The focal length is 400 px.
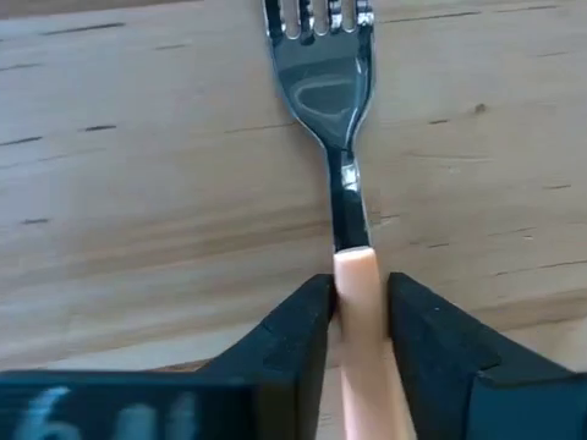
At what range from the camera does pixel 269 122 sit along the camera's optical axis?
0.09 meters

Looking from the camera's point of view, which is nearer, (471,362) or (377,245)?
(471,362)

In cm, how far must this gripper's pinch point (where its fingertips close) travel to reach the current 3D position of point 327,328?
2.2

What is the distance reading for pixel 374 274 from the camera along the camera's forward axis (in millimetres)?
88

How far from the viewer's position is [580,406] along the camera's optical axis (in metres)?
0.04

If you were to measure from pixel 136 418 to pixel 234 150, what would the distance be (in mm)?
62

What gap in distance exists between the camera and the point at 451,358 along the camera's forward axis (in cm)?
6.3

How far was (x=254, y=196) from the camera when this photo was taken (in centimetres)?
9.2

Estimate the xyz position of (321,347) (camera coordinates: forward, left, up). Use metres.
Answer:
(0.082, -0.006, -0.027)

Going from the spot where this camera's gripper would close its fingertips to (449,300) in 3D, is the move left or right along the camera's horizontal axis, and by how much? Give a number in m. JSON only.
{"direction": "right", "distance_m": 0.022}

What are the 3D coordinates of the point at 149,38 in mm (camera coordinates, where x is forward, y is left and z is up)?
(83, 29, 37)

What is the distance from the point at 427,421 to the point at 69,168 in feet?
0.30

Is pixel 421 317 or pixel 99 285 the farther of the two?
pixel 99 285

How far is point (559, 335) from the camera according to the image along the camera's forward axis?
10.3 cm

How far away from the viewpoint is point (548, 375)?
0.05 m

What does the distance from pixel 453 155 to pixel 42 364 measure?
0.11 metres

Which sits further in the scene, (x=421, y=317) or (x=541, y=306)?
(x=541, y=306)

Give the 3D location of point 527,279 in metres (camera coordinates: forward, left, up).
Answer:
(0.098, -0.061, -0.015)

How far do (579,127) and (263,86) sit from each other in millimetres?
74

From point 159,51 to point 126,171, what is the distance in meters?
0.03

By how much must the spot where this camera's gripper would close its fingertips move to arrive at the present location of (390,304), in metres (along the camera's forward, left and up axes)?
(-0.012, -0.005, -0.001)

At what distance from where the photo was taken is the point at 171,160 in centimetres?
9.0

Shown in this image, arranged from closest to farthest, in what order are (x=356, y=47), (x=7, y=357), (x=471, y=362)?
1. (x=471, y=362)
2. (x=356, y=47)
3. (x=7, y=357)

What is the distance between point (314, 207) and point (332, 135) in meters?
0.02

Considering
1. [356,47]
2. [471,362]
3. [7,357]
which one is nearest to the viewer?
[471,362]

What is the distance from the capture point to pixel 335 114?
0.268ft

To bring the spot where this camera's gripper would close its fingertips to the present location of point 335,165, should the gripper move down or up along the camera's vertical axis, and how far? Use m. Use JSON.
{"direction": "up", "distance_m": 0.032}
